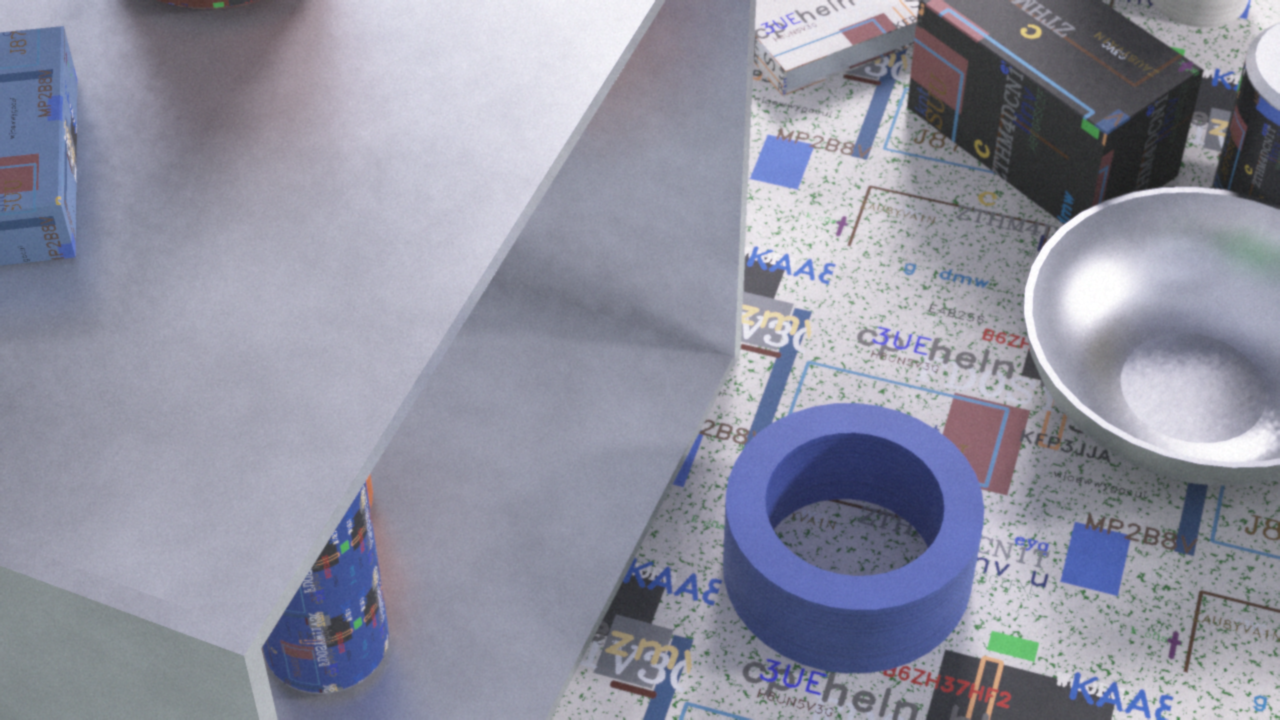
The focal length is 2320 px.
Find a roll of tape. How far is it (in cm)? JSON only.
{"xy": [868, 472], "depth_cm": 102.9}
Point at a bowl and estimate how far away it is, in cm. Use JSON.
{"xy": [1166, 331], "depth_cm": 110.5}
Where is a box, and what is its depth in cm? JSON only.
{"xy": [1054, 96], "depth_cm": 111.1}
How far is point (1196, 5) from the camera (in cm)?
123.9
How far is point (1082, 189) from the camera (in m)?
1.13
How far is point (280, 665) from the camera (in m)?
0.96
